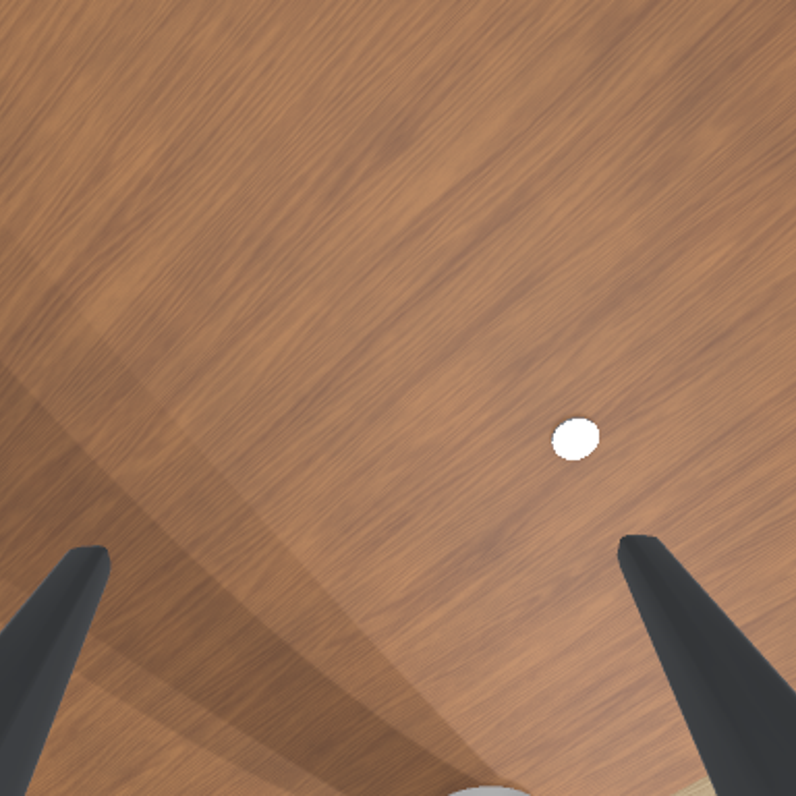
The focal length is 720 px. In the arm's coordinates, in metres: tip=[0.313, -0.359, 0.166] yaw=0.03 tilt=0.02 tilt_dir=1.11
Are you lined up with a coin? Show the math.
Coin: at (575, 438)
Where the gripper would land: (355, 229)
Offset right in the picture: about 0.105 m
Offset up in the picture: about -0.103 m
Picture right, in the arm's axes = (cos(yaw), sin(yaw)) = (cos(0.03), sin(0.03)) = (1.000, 0.030)
Picture up, in the arm's axes = (-sin(yaw), cos(yaw)) = (-0.030, 1.000)
Move = offset right * picture right + offset up * picture up = 0.105 * (1.000, 0.030) + (-0.103) * (-0.030, 1.000) = (0.108, -0.100) m
Goal = tip + move = (0.313, -0.359) + (0.108, -0.100) = (0.421, -0.459) m
Length of the move = sqrt(0.108^2 + (-0.100)^2) = 0.147 m
Lined up (within 0.02 m)? 0.147 >= 0.02, so no
